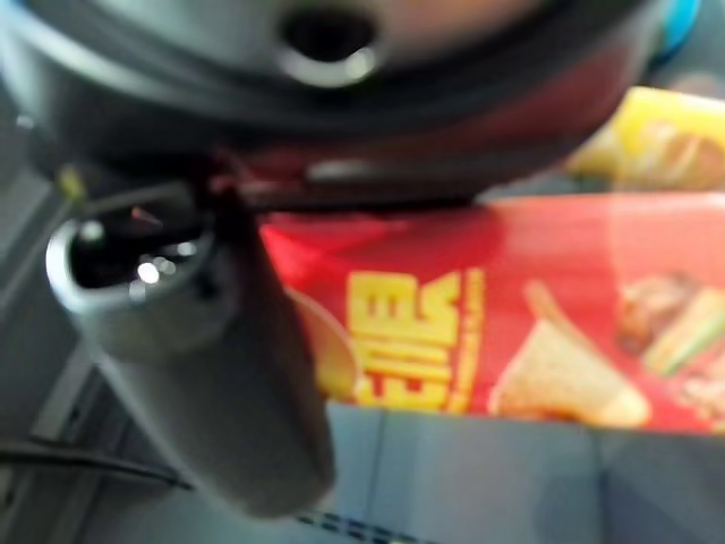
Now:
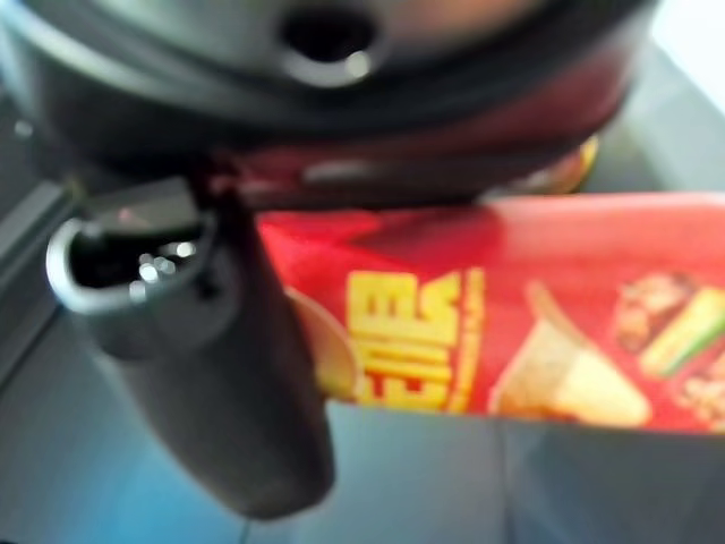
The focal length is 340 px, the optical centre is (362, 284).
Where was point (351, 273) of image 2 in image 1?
moved
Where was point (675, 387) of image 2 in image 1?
moved
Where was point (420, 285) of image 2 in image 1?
moved
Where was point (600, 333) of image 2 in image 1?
moved
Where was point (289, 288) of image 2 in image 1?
moved
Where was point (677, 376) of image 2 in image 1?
moved
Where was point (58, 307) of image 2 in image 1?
hidden
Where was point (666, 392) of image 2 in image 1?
moved
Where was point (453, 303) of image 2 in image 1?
moved
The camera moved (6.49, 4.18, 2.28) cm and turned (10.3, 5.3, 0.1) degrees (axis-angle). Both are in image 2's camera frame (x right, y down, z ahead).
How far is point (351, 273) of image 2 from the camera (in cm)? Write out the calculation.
Same point in image 1: it moved, so can't triangulate
Estimated depth: about 6.7 cm
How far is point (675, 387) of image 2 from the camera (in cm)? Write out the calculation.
Same point in image 1: it moved, so can't triangulate
Estimated depth: about 6.5 cm
